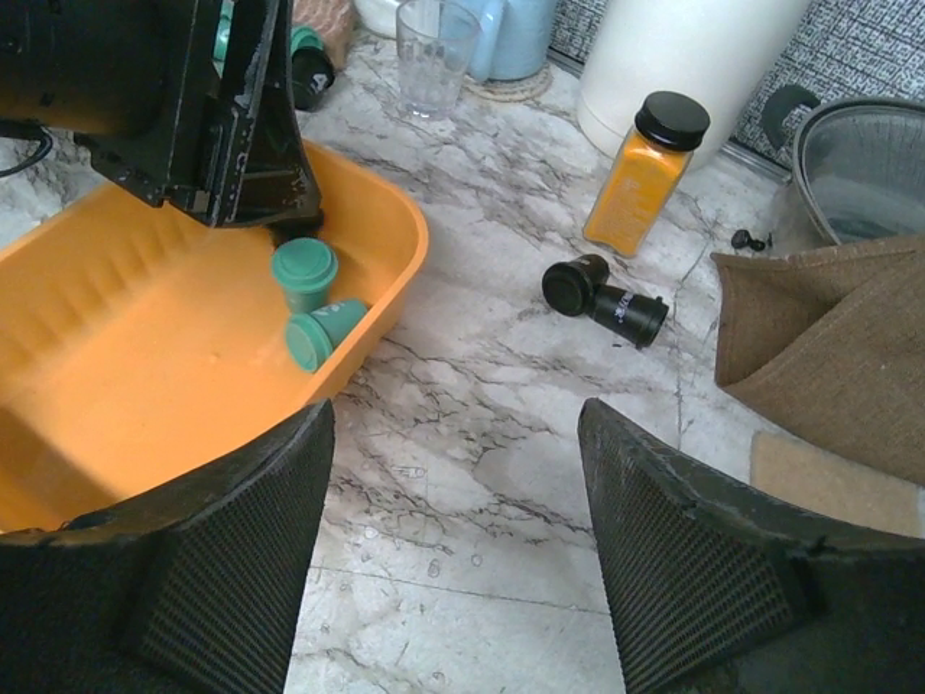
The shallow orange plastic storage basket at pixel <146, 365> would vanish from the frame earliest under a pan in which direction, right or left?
right

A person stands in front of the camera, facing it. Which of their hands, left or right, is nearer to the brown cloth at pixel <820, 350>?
left

